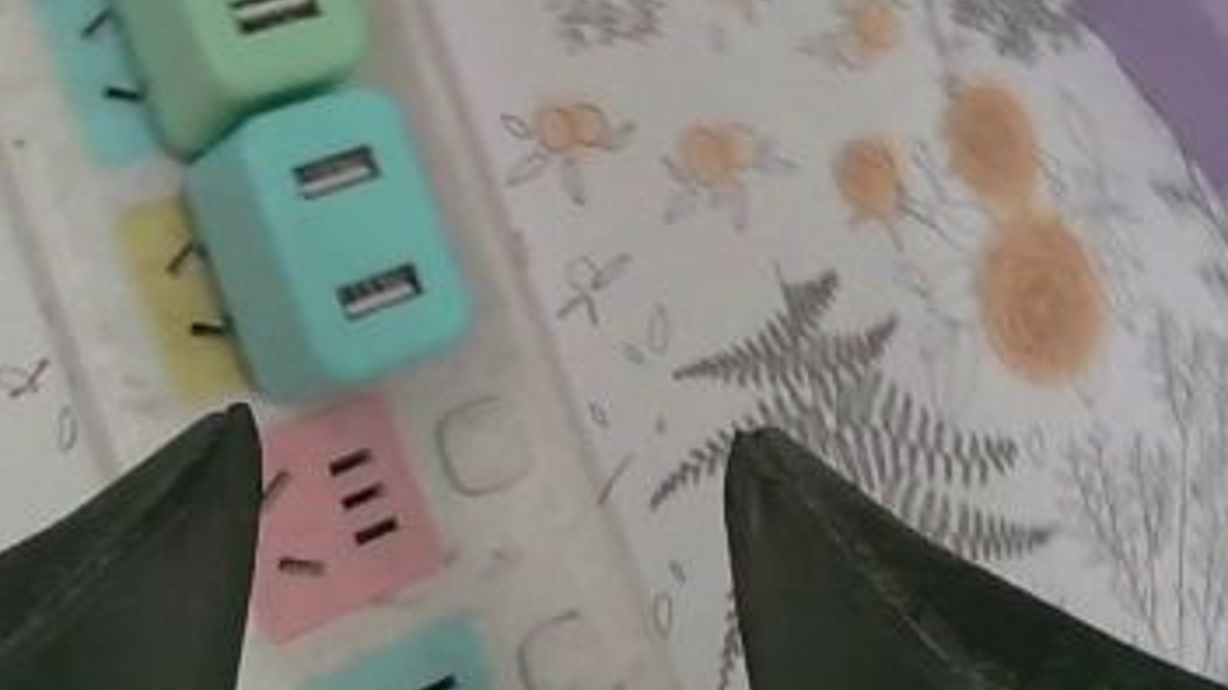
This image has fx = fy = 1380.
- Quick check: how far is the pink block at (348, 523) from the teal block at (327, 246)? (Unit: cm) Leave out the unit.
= 6.2
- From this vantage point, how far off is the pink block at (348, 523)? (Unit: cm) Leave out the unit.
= 23.5
